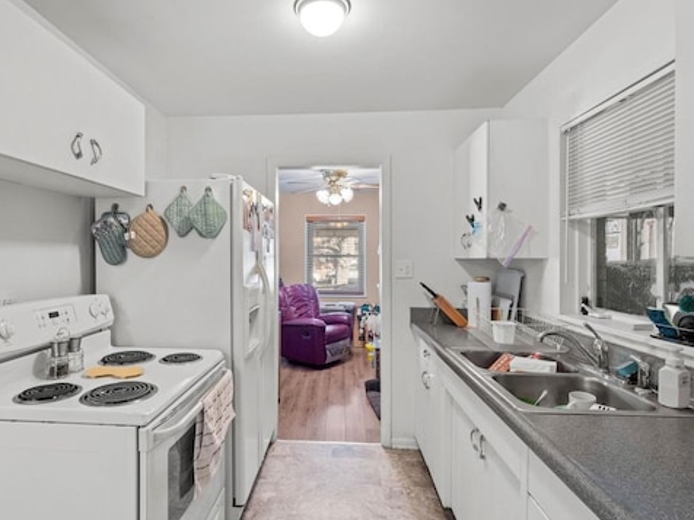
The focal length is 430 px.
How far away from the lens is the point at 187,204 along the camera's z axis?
198 centimetres

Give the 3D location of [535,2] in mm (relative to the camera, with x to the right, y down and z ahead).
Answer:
(734, -1016, 1782)

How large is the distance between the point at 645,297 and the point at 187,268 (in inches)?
77.5

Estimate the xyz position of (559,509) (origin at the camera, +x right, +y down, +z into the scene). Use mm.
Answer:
(491, 585, 1059)

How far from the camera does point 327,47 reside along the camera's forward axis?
6.80ft

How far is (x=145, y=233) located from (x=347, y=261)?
4.93m

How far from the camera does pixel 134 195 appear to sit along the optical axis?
1966 mm

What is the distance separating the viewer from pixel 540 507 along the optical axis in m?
1.16

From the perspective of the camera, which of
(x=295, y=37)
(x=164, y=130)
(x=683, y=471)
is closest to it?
(x=683, y=471)

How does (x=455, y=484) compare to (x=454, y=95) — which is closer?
(x=455, y=484)

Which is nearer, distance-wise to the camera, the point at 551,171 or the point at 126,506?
the point at 126,506

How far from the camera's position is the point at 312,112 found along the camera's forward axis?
299 centimetres

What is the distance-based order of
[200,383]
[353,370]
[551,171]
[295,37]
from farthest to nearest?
[353,370] > [551,171] > [295,37] > [200,383]

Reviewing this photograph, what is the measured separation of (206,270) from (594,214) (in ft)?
5.87

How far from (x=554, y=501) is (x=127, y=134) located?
194 cm

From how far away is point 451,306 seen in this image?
288 centimetres

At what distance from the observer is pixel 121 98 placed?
5.62ft

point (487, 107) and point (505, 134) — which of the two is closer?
point (505, 134)

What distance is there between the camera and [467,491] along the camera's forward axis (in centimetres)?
183

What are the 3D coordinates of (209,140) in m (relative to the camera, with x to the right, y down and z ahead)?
(-0.99, -0.85, 3.00)

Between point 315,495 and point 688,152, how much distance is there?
7.23 feet

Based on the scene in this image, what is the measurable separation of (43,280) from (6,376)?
0.53m

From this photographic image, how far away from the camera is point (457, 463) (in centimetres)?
198
